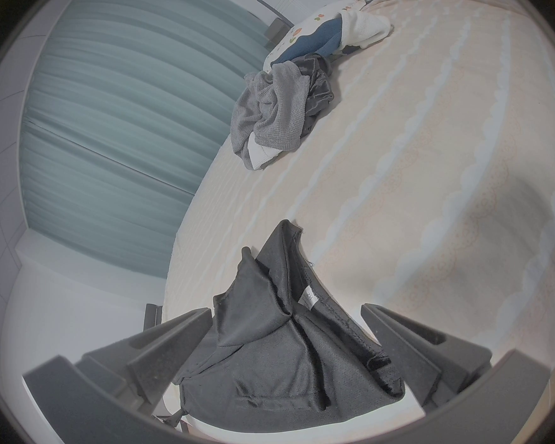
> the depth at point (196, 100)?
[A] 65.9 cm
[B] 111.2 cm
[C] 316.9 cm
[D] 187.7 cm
B
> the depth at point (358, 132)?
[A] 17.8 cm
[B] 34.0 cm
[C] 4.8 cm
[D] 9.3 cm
A
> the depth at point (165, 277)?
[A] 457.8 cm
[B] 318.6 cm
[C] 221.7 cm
C
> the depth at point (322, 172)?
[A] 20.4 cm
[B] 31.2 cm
A
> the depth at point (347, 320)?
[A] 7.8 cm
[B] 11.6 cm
B
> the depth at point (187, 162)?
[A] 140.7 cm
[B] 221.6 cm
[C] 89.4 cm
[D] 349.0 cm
A
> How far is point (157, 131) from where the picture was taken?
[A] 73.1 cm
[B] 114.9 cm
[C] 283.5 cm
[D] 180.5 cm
B
